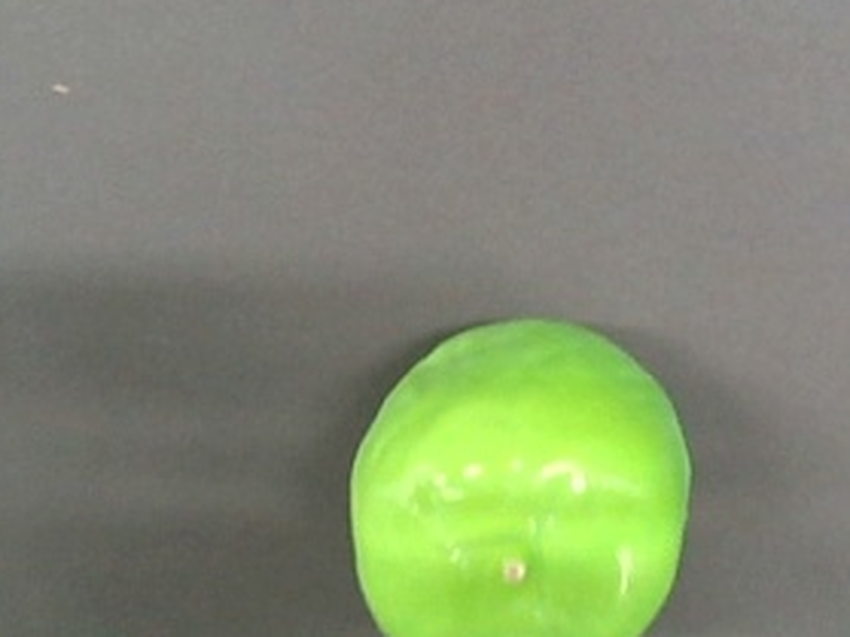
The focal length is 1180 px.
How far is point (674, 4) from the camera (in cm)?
27.8
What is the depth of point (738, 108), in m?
0.283
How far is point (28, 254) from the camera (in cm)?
29.1
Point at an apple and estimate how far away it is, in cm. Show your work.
Pixel: (519, 498)
Opposite edges: (351, 505), (687, 505)
Span in pixels = 687 − 351 = 336 px
Physical span ≈ 7.1 cm
Depth = focal length × physical span ÷ span in pixels = 1180 × 7.1 ÷ 336 = 24.9 cm
